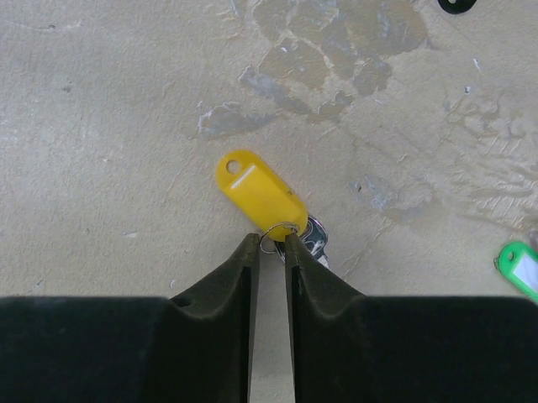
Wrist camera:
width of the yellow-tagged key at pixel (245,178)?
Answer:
It measures about 2.1 cm.
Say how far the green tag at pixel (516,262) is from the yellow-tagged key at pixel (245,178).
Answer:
Straight line: 16.0 cm.
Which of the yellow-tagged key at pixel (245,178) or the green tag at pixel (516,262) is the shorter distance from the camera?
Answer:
It looks like the yellow-tagged key is nearer.
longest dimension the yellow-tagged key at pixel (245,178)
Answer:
I'd put the yellow-tagged key at pixel (245,178) at 4.8 cm.
